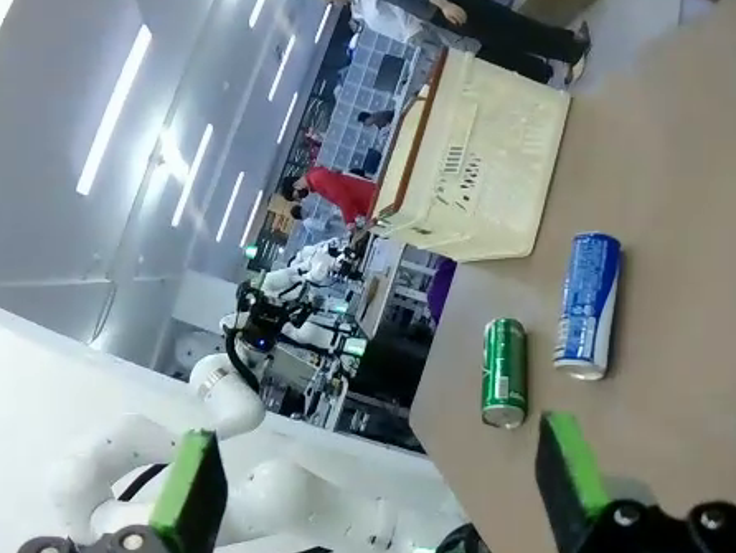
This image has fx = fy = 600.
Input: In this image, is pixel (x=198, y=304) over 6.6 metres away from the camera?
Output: nope
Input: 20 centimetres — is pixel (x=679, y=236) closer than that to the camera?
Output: nope
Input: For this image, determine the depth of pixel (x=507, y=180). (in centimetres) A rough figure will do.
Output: 77 centimetres
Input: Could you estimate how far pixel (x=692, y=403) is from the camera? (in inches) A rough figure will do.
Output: 16 inches
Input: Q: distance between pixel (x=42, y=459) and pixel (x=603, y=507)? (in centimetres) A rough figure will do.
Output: 153 centimetres
